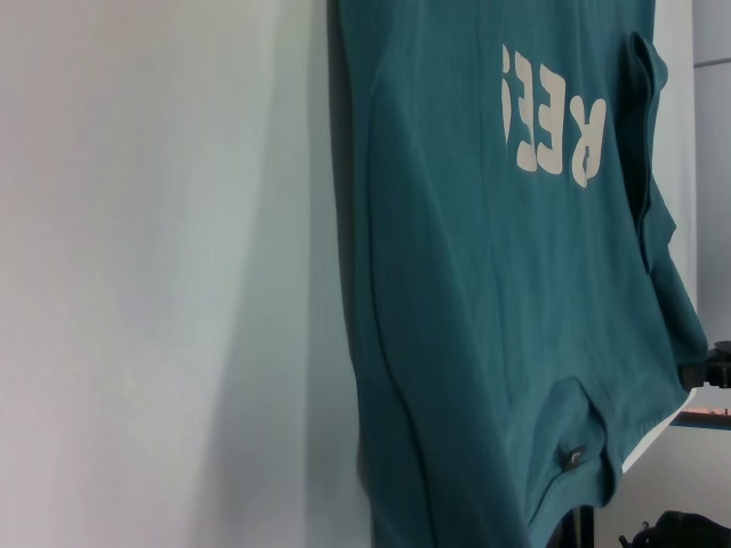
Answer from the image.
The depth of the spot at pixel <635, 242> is 0.480m.
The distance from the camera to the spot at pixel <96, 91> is 0.140m.
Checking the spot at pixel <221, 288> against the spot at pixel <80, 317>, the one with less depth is the spot at pixel <80, 317>.
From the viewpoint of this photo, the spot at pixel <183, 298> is 0.159m away.
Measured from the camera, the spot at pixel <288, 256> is 0.190m away.
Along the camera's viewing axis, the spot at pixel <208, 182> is 0.166m out.
